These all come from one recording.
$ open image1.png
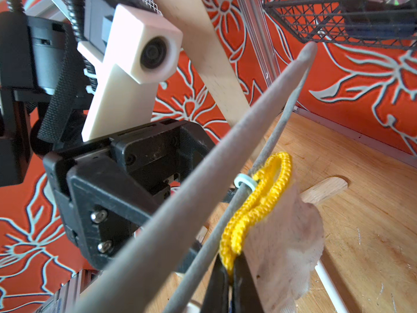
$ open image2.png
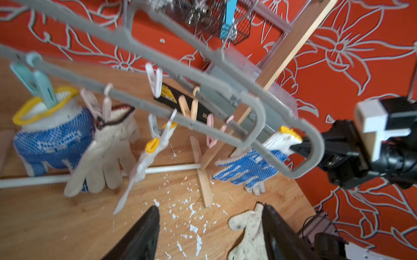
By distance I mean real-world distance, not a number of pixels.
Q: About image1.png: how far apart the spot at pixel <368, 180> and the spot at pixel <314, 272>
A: 17.8 centimeters.
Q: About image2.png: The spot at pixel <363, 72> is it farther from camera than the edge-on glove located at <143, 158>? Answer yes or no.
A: Yes.
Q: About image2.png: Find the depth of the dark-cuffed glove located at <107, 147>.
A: 26.2 centimeters.
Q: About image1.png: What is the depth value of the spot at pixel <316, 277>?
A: 28.7 centimeters.
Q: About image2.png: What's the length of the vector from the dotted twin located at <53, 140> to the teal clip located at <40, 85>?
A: 8.5 centimeters.
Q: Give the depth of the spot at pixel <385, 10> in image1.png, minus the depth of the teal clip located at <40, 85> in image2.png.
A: -5.8 centimeters.
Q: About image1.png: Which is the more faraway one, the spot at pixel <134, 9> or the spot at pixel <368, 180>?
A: The spot at pixel <368, 180>.
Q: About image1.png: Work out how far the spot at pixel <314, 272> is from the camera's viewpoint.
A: 29.0 centimeters.
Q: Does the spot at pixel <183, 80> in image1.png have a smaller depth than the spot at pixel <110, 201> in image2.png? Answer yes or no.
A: No.
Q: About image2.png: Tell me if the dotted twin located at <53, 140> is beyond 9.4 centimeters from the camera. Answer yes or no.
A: Yes.
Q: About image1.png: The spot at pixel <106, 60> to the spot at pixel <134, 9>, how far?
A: 2.9 centimeters.
